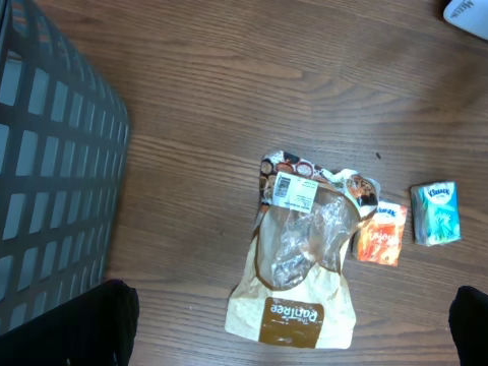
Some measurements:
The white barcode label near x=295, y=188 measures 1.8 inches across.
The actual distance between the tan bread bag near x=291, y=308 and the white barcode label near x=295, y=188 is close to 5.4 inches.
The distance from the camera to the tan bread bag near x=291, y=308 is 14.7 inches.
Between the grey slatted basket near x=47, y=120 and the white barcode label near x=295, y=188, the more distant from the lens is the white barcode label.
